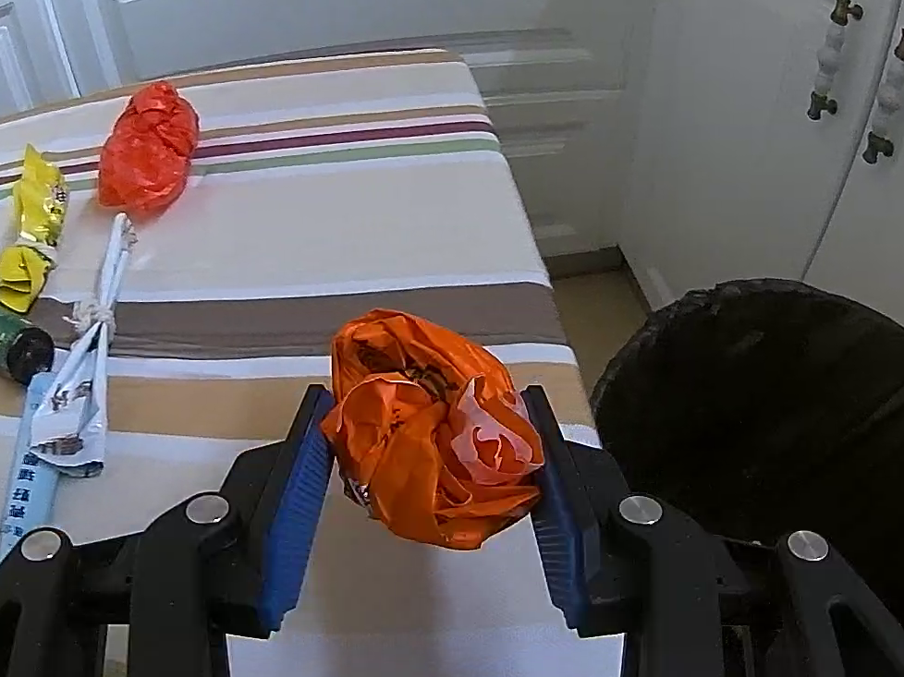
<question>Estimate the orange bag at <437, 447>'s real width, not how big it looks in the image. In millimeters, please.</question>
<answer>36 millimeters</answer>
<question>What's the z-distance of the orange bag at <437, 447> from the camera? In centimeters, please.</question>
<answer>9 centimeters</answer>
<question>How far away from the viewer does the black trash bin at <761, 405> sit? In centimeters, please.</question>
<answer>31 centimeters</answer>
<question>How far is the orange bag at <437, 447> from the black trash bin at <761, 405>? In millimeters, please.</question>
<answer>311 millimeters</answer>
